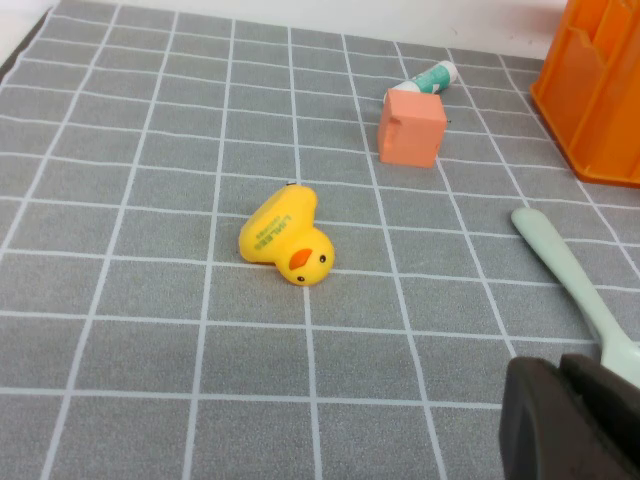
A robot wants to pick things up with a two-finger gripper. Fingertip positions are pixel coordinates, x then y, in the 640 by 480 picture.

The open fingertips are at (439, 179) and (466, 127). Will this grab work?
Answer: No

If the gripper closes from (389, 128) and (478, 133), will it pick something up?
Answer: No

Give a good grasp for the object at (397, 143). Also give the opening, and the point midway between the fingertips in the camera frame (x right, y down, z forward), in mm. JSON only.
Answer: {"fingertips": [[363, 134], [445, 145]], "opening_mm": 58, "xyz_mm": [62, -75, 418]}

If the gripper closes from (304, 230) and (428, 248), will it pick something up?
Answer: No

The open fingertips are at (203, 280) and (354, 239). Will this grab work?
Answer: Yes

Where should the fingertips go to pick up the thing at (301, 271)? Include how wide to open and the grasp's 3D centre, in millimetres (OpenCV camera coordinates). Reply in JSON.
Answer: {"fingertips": [[219, 246], [351, 265]], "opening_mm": 68, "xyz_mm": [-15, 4, 308]}

